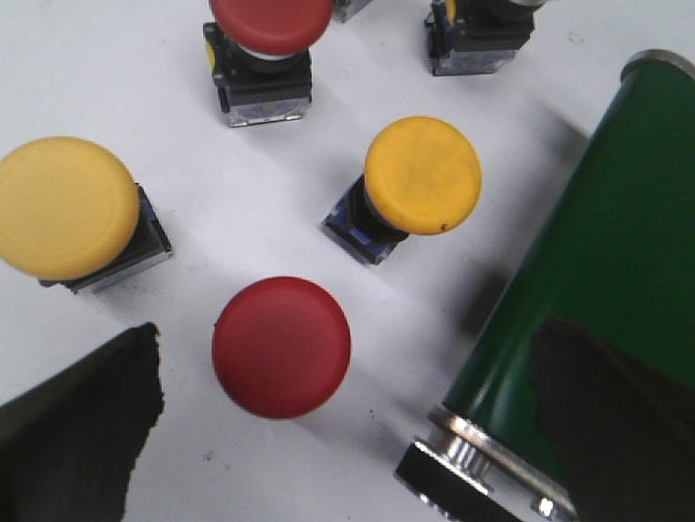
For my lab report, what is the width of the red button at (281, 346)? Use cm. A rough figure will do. 4 centimeters.
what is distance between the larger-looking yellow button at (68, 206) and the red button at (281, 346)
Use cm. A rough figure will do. 7 centimeters.
